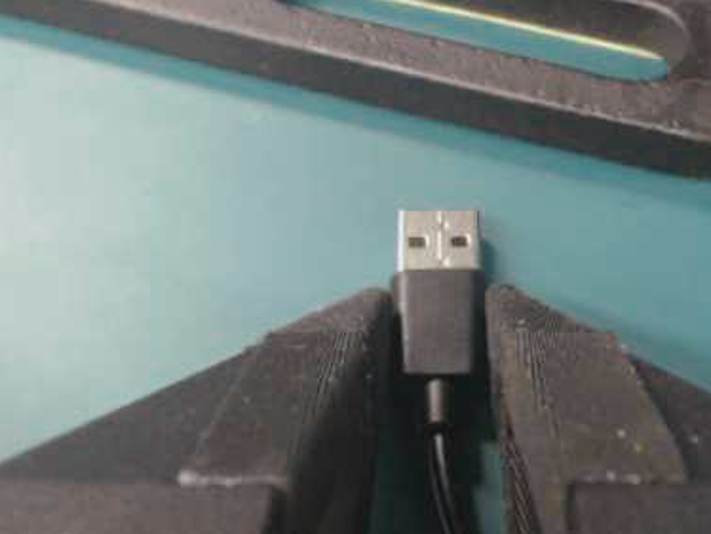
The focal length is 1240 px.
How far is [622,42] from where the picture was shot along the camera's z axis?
7.24 inches

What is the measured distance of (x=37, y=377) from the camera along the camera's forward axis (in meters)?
0.164

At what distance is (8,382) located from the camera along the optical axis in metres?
0.164

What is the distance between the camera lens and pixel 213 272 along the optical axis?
0.171 meters

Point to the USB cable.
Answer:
(438, 305)

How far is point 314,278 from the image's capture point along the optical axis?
0.551 ft

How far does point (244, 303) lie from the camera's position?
16.7cm

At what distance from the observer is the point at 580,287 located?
16.4 centimetres
